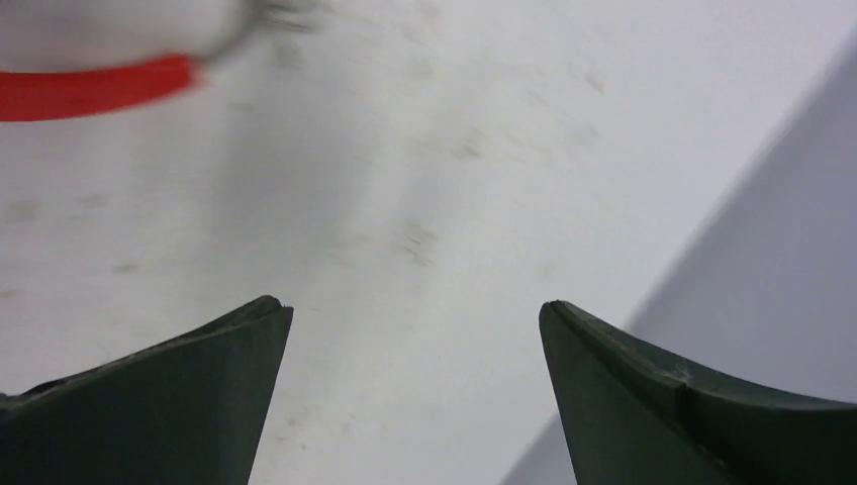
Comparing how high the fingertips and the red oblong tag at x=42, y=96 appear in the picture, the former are lower.
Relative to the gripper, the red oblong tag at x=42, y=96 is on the left.
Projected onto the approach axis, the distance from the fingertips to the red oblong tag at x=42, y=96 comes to 5.7 cm.
